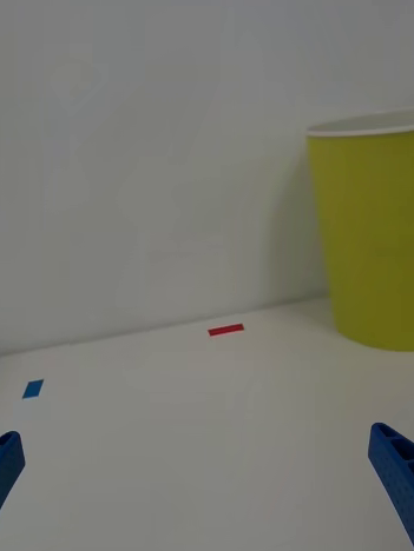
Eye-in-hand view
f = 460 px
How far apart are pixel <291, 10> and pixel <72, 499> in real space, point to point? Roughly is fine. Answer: 54cm
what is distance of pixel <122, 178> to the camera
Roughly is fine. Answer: 57cm
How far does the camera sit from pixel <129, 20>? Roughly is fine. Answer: 51cm
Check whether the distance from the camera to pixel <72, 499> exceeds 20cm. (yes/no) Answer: yes
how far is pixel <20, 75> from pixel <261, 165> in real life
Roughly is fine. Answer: 29cm
